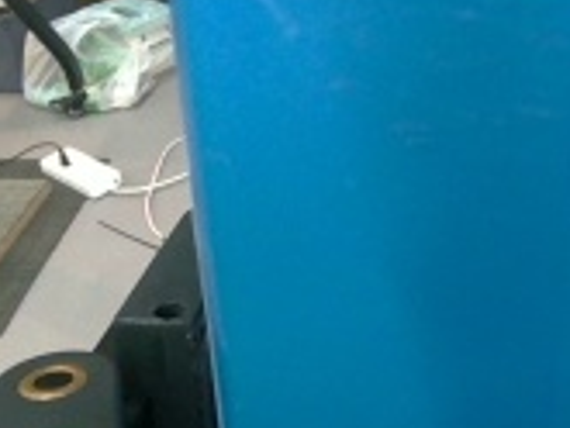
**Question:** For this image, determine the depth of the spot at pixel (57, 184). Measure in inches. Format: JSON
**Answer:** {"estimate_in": 75.2}

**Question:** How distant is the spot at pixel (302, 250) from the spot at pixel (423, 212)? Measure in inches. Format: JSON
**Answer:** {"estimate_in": 0.4}

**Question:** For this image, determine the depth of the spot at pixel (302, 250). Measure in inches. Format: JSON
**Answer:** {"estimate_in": 2.2}

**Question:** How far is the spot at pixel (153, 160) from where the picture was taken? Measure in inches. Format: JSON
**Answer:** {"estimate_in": 77.9}

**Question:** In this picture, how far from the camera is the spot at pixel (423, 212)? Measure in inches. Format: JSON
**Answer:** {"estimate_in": 2.1}

